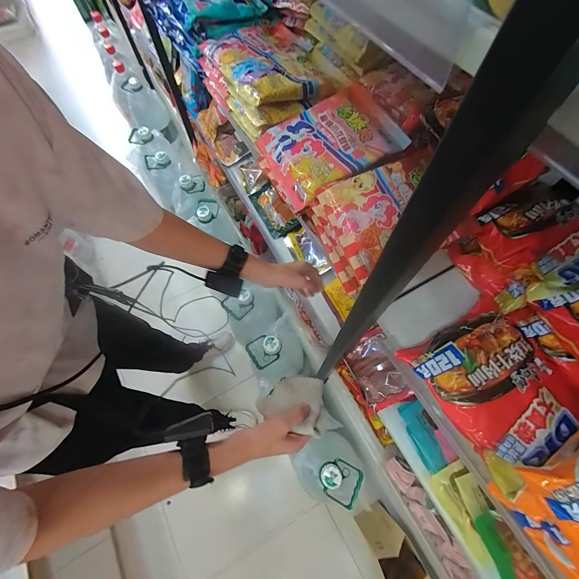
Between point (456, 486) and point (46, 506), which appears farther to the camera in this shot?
point (456, 486)

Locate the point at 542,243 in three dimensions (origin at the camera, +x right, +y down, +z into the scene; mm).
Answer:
(310, -57, 342)

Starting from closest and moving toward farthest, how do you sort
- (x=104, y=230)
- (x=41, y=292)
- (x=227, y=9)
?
(x=41, y=292) < (x=104, y=230) < (x=227, y=9)

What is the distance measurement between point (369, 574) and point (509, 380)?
123.9cm

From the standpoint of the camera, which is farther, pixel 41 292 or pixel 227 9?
pixel 227 9

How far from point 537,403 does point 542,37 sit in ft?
1.120

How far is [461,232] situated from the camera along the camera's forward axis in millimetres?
351

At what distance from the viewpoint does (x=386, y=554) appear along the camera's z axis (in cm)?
85.4

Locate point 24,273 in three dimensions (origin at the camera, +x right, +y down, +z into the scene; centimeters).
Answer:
(-26.6, -1.6, 28.0)

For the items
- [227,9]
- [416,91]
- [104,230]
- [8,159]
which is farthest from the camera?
[227,9]

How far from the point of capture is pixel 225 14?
524 mm

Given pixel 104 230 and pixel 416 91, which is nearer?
pixel 416 91

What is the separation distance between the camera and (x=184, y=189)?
137.8 centimetres

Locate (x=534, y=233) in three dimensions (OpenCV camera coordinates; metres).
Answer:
(0.299, -0.068, 0.340)

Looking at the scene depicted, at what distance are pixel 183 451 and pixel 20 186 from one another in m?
0.380

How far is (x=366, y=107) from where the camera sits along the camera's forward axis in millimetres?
390

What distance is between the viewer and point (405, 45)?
0.584 ft

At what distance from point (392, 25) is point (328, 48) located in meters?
0.358

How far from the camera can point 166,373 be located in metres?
1.205

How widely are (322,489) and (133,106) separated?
7.542 ft

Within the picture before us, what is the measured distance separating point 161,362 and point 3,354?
3.057 ft

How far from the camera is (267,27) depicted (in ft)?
1.792

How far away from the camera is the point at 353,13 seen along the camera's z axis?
0.206 m
